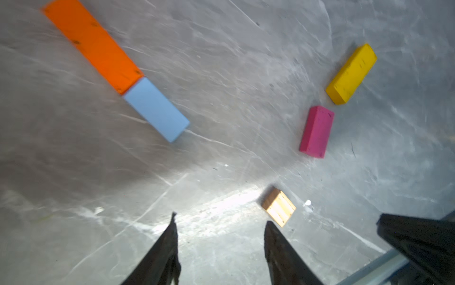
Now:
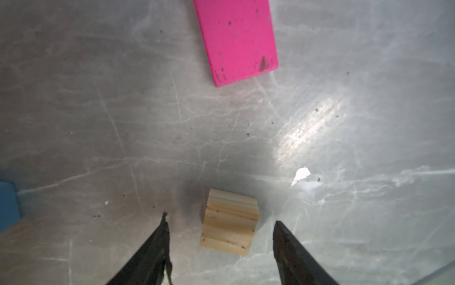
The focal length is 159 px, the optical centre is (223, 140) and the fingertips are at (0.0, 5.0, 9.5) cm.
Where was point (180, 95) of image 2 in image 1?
[286, 144]
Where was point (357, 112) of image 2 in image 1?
[331, 188]
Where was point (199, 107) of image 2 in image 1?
[289, 153]
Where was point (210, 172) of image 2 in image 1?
[278, 180]
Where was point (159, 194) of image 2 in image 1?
[253, 177]
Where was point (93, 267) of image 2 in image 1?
[183, 199]
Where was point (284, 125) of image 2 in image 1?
[310, 179]
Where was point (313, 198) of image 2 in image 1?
[307, 217]
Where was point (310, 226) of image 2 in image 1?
[301, 231]
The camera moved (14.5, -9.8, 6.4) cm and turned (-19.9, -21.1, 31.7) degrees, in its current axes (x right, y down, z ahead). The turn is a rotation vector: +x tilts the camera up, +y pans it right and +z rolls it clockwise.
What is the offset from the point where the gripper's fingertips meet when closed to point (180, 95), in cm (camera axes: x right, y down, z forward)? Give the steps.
Same point in image 1: (286, 144)
Lens distortion: small
Corrected for the turn = (286, 144) rotated by (19.9, 21.1, -31.7) degrees = (350, 14)
Disparity in x = 350 - 180 = 170 px
Pixels from centre = 350 - 223 = 127 px
Depth = (focal length × move right - pixels from centre × move ahead) / disparity = (159 × 14.5 - 127 × 6.4) / 170 = (2305.5 - 812.8) / 170 = 1492.7 / 170 = 8.8 cm
Right of the camera ≈ -2.3 cm
Down from the camera ≈ -2.3 cm
From the fingertips = (right, down, depth) - fingertips = (-2.3, -2.3, 8.8) - (0.0, 5.0, 9.5) = (-2.3, -7.3, -0.7) cm
If I closed now, would that point be between the fingertips? no
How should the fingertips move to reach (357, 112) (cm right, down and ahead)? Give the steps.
Same point in image 1: (331, 188)
Lens distortion: small
Corrected for the turn = (331, 188) rotated by (19.9, 21.1, -31.7) degrees = (454, 25)
Disparity in x = 454 - 357 = 97 px
Pixels from centre = 454 - 223 = 231 px
Depth = (focal length × move right - pixels from centre × move ahead) / disparity = (159 × 14.5 - 231 × 6.4) / 97 = (2305.5 - 1478.4) / 97 = 827.1 / 97 = 8.5 cm
Right of the camera = (x - centre x) × depth / focal length = (357 - 223) × 8.5 / 159 = 7.2 cm
Down from the camera = (y - centre y) × depth / focal length = (112 - 140) × 8.5 / 159 = -1.5 cm
From the fingertips = (right, down, depth) - fingertips = (7.2, -1.5, 8.5) - (0.0, 5.0, 9.5) = (7.2, -6.5, -1.0) cm
If I closed now, would that point be between the fingertips? no
